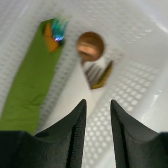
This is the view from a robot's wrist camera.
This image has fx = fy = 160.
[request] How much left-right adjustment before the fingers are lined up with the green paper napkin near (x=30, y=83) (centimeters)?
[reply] Left 11.3 cm.
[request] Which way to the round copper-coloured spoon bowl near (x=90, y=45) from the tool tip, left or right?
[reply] Left.
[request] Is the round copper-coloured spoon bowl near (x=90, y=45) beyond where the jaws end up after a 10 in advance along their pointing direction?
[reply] No.
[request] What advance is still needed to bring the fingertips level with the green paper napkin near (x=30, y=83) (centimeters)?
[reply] 9.2 cm.
